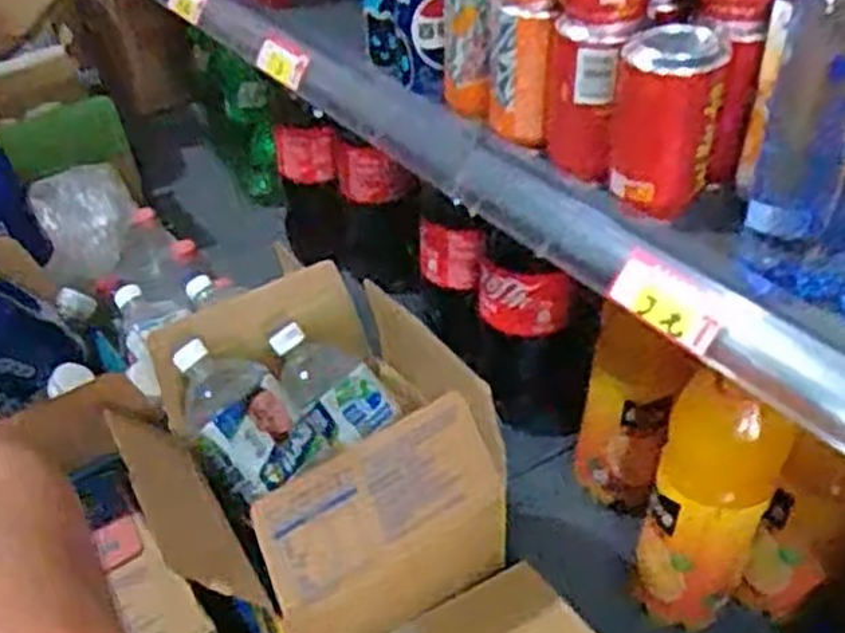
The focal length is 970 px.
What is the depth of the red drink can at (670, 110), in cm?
63.6
